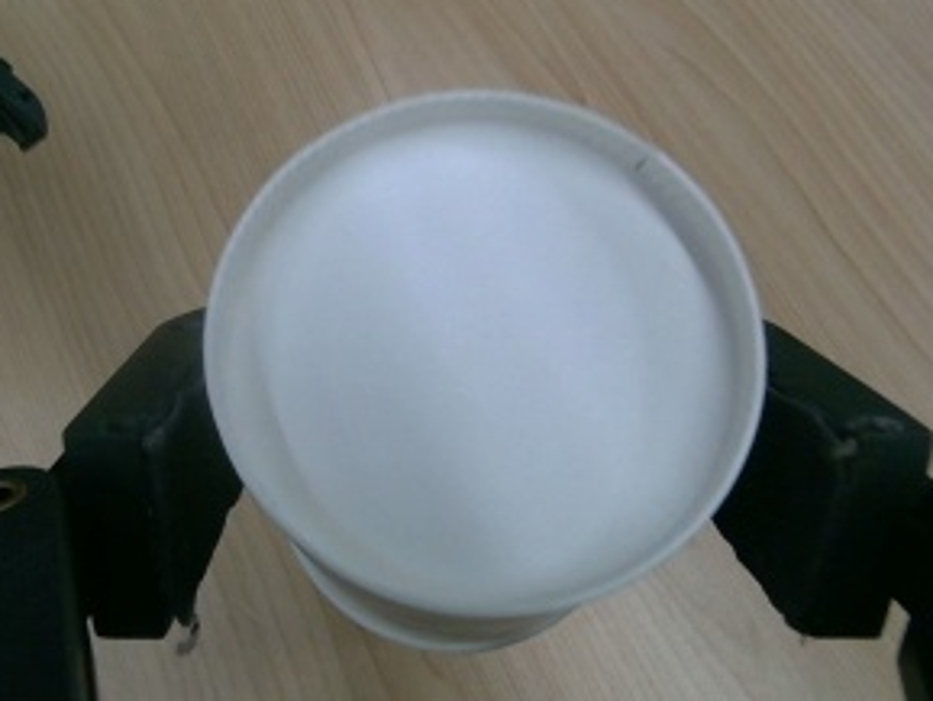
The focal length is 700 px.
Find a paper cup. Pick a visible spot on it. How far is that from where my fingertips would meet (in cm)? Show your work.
Where the fingertips would meet: at (457, 353), depth ≈ 11.2 cm
Paper cup: at (485, 340), depth ≈ 7.5 cm
Forward = object depth - fingertip depth = 7.5 - 11.2 = -3.7 cm
Right of the fingertips ≈ 0.0 cm
Down from the fingertips ≈ -0.4 cm
Total distance = √(forward² + right² + down²) = √((-3.7)² + 0.0² + (-0.4)²) = 3.7 cm
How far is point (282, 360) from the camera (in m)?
0.07
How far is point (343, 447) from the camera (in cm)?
7.2
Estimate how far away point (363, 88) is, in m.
0.30
